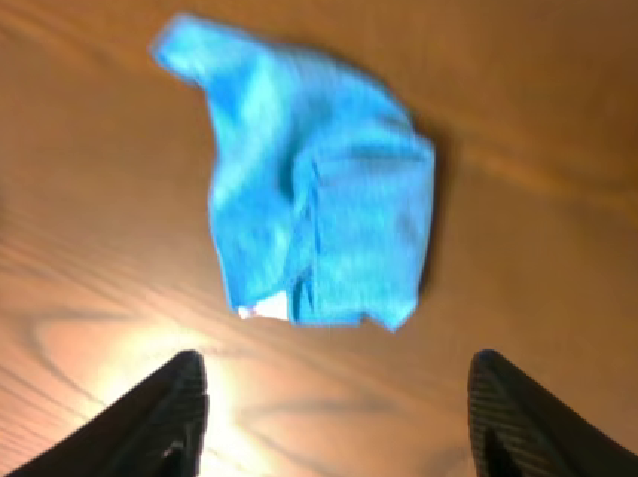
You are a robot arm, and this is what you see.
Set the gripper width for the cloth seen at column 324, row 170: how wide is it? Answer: About 15.8 cm
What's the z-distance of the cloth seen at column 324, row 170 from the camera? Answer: About 35.2 cm
